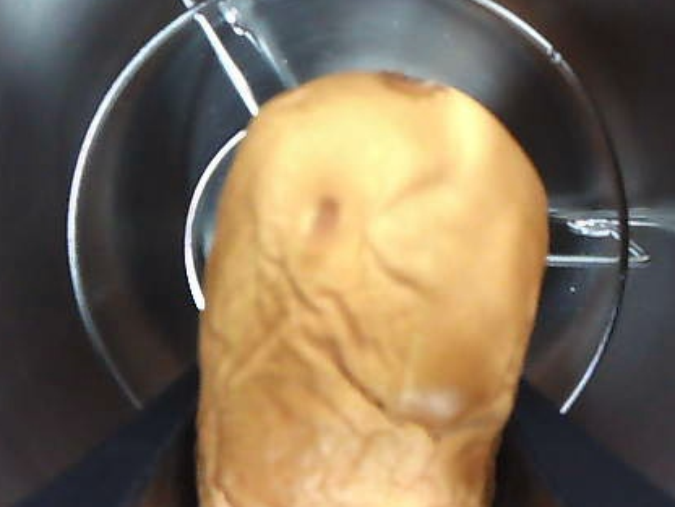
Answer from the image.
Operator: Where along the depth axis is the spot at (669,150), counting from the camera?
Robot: It's roughly 4.2 in from the lens.
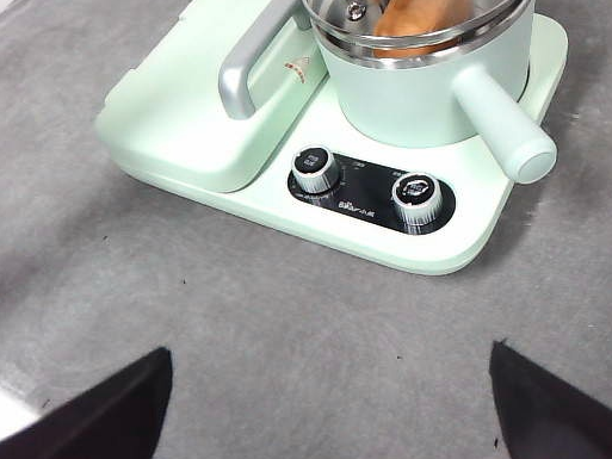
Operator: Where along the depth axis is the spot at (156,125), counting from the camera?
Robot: It's roughly 18.3 in from the lens.
